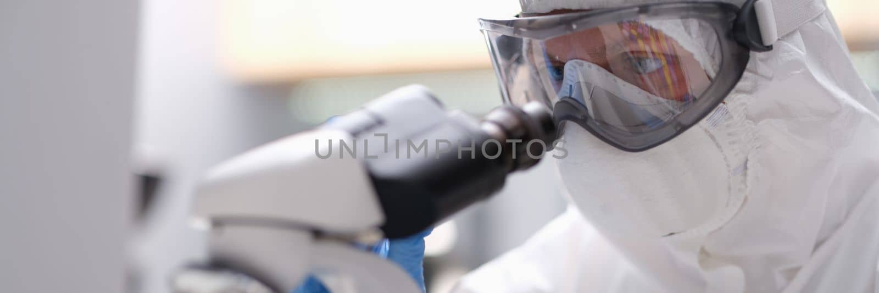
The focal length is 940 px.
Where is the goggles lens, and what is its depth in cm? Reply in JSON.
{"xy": [621, 74], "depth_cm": 53.4}
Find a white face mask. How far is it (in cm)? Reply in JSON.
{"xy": [641, 176], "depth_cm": 53.4}
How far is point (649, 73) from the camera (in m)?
0.523
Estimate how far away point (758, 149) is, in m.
0.517
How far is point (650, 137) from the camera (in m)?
0.525
